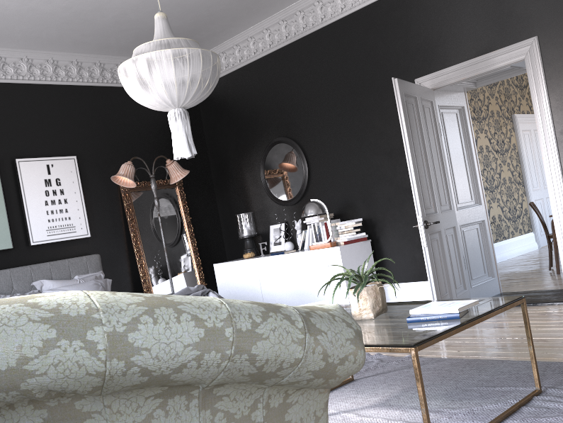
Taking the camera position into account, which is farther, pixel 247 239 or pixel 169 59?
pixel 247 239

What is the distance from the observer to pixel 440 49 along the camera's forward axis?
21.5ft

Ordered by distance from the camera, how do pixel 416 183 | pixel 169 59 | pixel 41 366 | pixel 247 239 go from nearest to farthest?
pixel 41 366, pixel 169 59, pixel 416 183, pixel 247 239

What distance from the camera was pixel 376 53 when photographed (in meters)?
7.15

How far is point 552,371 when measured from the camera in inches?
151

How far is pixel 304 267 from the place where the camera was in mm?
7449

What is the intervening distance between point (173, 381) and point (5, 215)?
680cm

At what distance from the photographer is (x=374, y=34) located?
281 inches

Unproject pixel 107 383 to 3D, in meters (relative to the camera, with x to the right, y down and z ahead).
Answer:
(-0.35, 0.35, 1.29)

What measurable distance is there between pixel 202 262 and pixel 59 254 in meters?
2.14

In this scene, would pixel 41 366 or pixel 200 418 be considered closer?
pixel 41 366

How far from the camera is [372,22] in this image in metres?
7.15

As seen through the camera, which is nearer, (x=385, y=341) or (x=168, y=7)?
(x=385, y=341)

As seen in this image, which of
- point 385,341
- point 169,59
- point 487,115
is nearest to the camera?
point 385,341

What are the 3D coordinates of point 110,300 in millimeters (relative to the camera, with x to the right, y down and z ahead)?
(-357, 185, 1322)

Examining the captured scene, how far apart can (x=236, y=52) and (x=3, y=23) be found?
3.01 m

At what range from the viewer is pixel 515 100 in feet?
38.4

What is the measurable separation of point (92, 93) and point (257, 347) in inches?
304

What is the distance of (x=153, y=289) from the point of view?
8.51m

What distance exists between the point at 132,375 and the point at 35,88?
7492 mm

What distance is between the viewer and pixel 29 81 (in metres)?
7.93

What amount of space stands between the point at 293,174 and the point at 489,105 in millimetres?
4645

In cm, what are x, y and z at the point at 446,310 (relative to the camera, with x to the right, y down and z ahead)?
(86, 51, 322)
